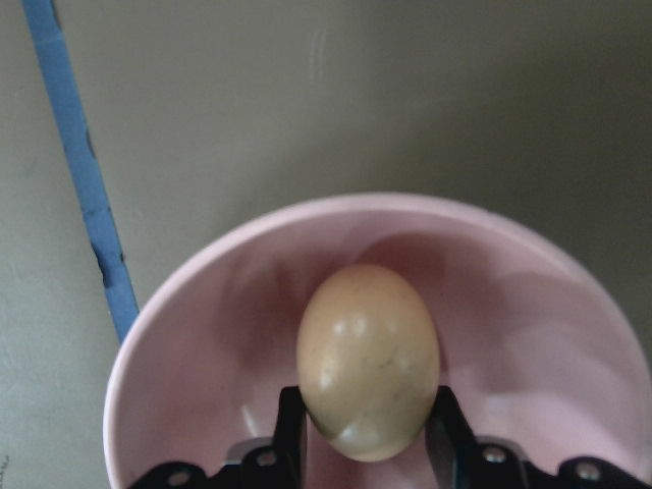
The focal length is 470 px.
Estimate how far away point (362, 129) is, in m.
0.148
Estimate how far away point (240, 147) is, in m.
0.151
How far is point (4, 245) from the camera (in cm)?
16.3
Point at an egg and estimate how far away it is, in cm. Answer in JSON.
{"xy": [368, 345], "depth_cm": 13.1}
